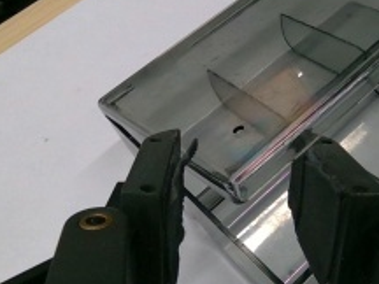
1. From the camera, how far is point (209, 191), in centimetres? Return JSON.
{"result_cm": 17.5}
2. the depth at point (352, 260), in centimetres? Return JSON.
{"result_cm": 7.7}
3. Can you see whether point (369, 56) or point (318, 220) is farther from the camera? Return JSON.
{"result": "point (369, 56)"}
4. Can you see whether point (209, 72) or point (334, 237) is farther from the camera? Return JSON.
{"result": "point (209, 72)"}
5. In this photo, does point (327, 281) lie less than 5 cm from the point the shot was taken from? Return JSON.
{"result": false}
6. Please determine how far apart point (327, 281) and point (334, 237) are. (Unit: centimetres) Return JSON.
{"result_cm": 1.3}
